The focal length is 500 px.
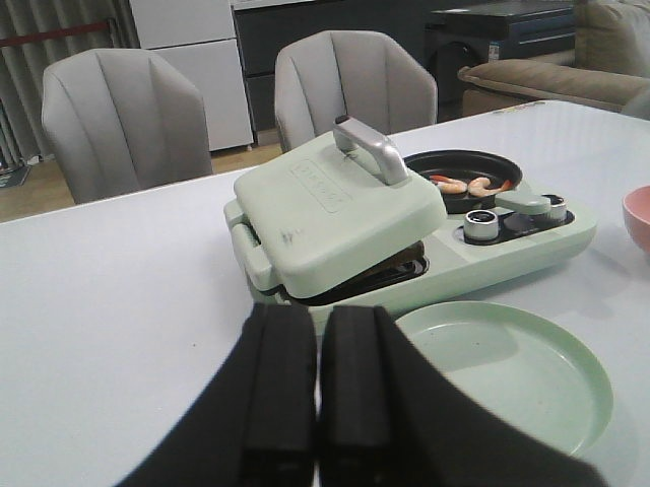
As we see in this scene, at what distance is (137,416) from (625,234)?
0.568m

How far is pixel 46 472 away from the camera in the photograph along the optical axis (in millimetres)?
381

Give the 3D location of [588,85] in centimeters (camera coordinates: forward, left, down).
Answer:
(148.8, -77.8, -40.1)

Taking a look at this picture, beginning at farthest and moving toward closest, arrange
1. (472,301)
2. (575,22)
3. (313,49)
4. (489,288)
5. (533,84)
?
(575,22), (533,84), (313,49), (489,288), (472,301)

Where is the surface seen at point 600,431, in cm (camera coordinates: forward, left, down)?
(34.8, -19.0, 14.6)

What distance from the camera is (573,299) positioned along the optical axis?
505 mm

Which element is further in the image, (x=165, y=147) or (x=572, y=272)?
(x=165, y=147)

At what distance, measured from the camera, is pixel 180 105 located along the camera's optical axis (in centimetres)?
164.5

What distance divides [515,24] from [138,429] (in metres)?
2.066

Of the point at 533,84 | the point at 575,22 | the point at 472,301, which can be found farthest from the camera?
the point at 575,22

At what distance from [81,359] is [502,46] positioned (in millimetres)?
1990

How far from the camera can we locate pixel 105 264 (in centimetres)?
66.6

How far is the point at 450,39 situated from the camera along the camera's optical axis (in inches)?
90.33

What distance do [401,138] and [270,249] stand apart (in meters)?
0.622

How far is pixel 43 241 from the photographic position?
2.433ft

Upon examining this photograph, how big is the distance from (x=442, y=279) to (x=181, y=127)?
1.392 meters

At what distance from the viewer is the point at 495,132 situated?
988 millimetres

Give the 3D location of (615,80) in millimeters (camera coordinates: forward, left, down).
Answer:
(1415, -817, -396)

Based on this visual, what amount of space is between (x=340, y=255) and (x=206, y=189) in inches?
19.86

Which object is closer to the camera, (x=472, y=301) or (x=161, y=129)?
(x=472, y=301)

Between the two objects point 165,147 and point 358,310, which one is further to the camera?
point 165,147

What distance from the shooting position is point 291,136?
1345mm

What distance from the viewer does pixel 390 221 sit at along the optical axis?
1.417 feet
